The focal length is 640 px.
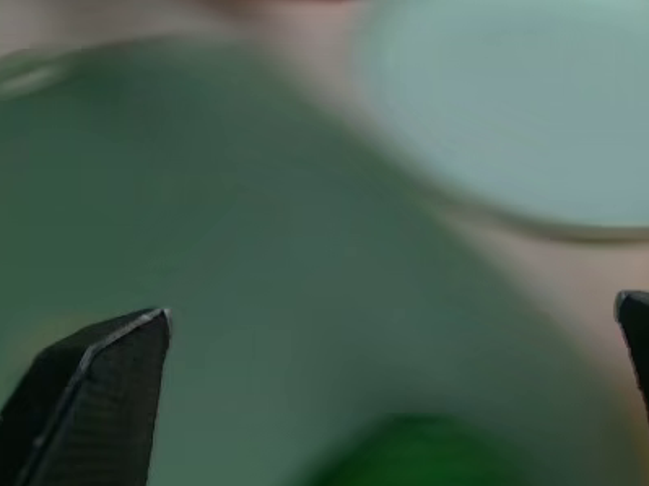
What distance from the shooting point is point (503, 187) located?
0.262 metres

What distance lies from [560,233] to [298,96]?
131 mm

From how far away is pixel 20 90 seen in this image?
0.294 m

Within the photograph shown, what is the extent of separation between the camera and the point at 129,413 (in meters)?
0.079

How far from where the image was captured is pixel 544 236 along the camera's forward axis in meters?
0.251

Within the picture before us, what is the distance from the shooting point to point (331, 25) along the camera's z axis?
1.119 ft

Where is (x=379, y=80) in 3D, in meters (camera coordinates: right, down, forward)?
(0.026, -0.075, 0.302)

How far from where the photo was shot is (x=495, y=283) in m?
0.235

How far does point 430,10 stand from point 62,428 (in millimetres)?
320

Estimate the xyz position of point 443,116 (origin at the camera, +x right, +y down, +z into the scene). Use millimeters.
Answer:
(53, -57, 291)

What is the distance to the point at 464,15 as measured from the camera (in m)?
0.341

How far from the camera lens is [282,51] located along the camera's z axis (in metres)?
0.323

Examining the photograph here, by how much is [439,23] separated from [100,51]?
0.170m

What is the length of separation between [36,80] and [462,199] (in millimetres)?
199

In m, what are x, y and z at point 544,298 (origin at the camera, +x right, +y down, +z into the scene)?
(0.080, 0.020, 0.231)

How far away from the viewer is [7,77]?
300 millimetres
